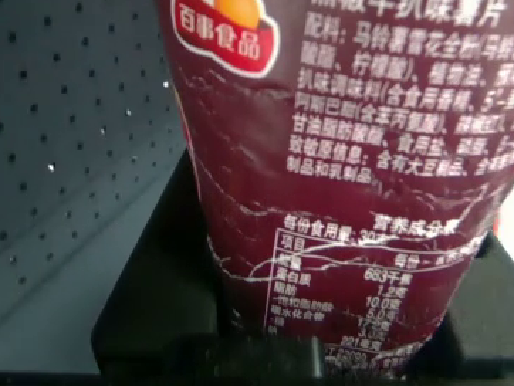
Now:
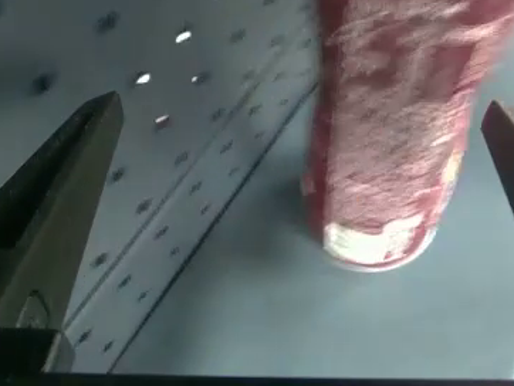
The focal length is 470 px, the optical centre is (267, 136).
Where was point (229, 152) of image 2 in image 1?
[69, 217]
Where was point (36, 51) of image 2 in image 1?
out of view
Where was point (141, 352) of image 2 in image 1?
out of view
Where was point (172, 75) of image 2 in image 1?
[31, 159]
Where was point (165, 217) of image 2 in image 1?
[16, 247]
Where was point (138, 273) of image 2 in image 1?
out of view
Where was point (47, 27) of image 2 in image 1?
out of view
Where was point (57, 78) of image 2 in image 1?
out of view
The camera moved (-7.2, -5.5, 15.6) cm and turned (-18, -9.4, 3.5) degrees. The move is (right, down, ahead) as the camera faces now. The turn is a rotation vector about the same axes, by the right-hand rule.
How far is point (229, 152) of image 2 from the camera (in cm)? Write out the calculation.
In image 1: (69, 217)
Lens distortion: small
Corrected for the turn = (69, 217) rotated by (18, 9.4, -3.5) degrees = (157, 77)
Shift in y = 77 - 152 = -75 px
Pixels from centre = 77 - 136 = -59 px
Depth = (focal length * move down - pixels from centre * move ahead) / shift = (470 * (-5.5) - (-59) * 15.6) / (-75) = (-2585 - (-920.4)) / (-75) = -1664.6 / (-75) = 22.2 cm
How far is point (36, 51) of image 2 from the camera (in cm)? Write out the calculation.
In image 1: out of view, so can't triangulate
Depth by eye ≈ 10.6 cm
